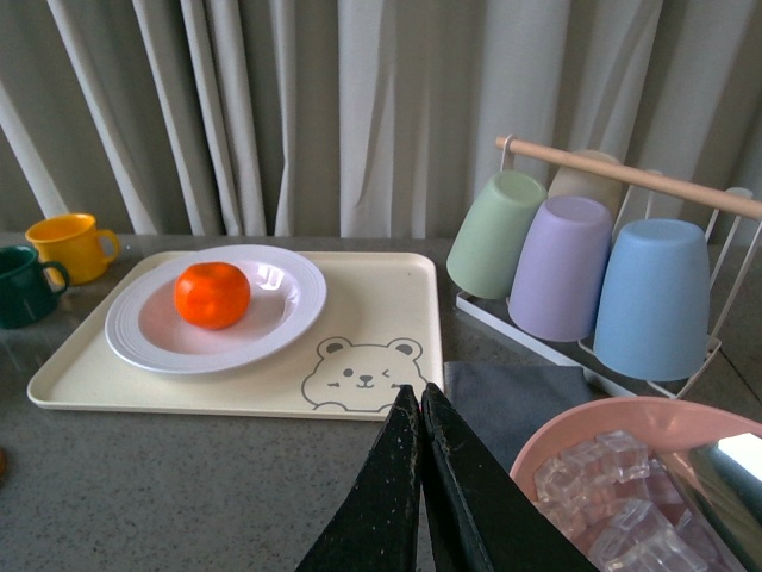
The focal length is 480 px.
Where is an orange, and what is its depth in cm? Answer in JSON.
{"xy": [212, 291], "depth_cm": 46.3}
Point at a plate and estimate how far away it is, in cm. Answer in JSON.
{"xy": [147, 333], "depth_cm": 46.4}
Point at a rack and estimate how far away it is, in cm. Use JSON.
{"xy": [644, 181], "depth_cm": 38.8}
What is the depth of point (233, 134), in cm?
60.0
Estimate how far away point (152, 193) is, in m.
0.681
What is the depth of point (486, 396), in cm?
39.8
